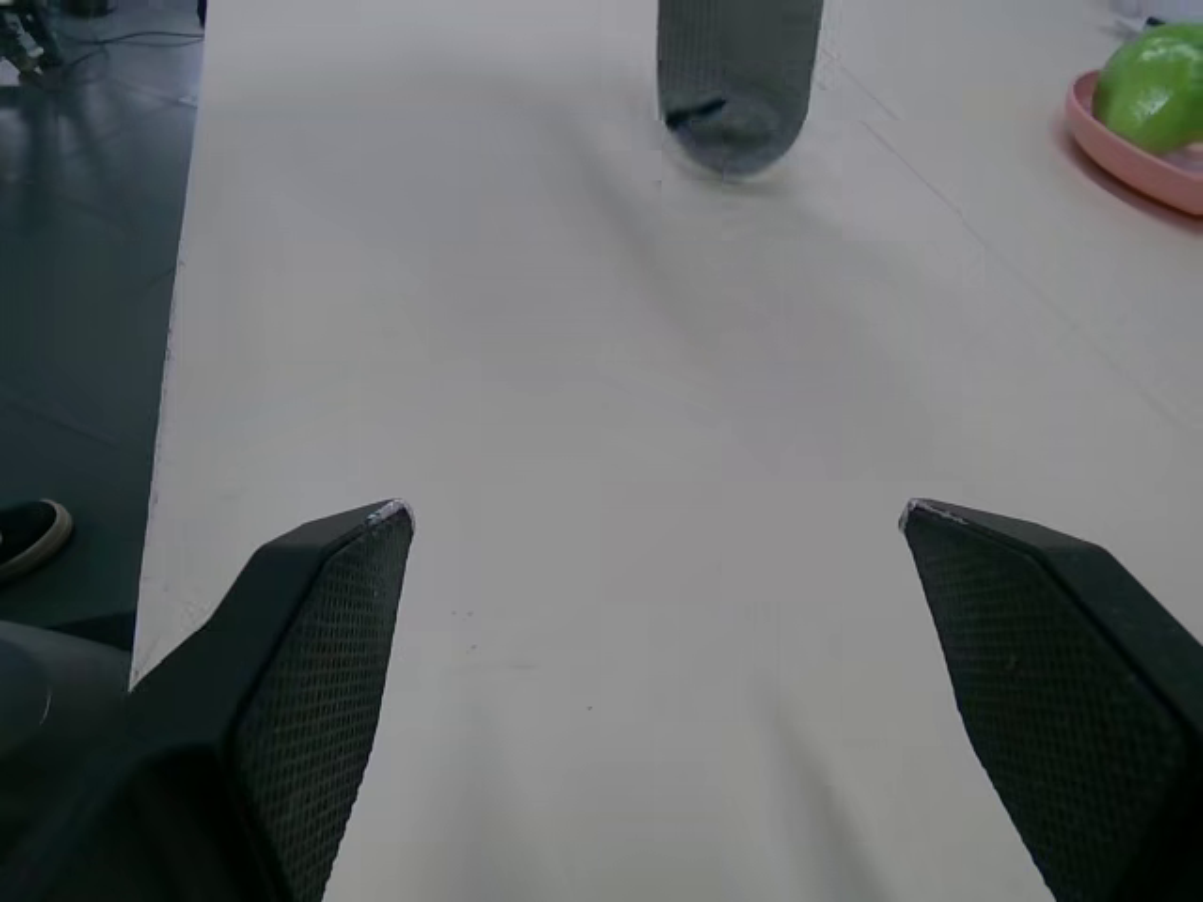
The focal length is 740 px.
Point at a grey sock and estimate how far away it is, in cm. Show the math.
Pixel: (737, 57)
Endpoints: (660, 88), (809, 88)
Apparent size = 809 - 660 = 149 px
True size: about 6.5 cm
Distance from the camera = focal length * true size / apparent size = 740 * 6.5 / 149 = 32.3 cm
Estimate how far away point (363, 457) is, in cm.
23.4
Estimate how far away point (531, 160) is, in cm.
37.0
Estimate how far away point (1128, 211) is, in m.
0.414
